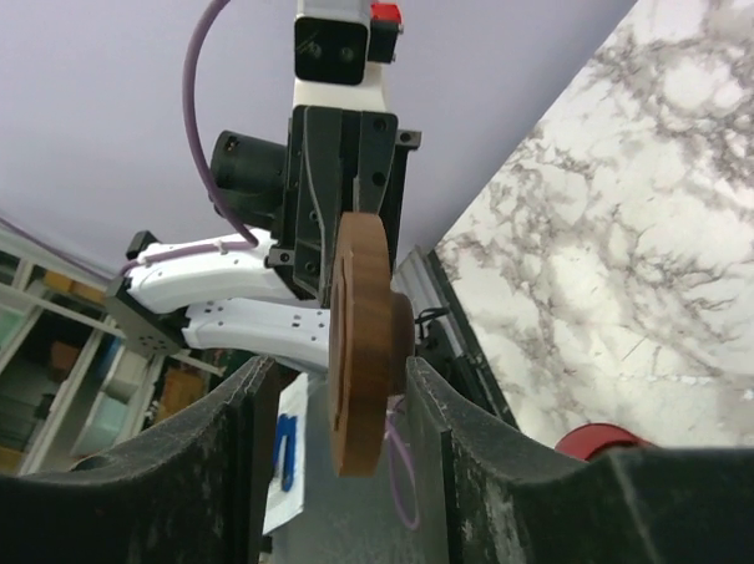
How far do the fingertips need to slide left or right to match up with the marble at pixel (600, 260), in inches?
right: 10.1 in
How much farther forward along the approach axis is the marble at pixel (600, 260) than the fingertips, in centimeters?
about 27.5 cm
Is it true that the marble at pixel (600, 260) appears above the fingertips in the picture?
yes
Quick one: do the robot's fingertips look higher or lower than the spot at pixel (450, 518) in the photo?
higher
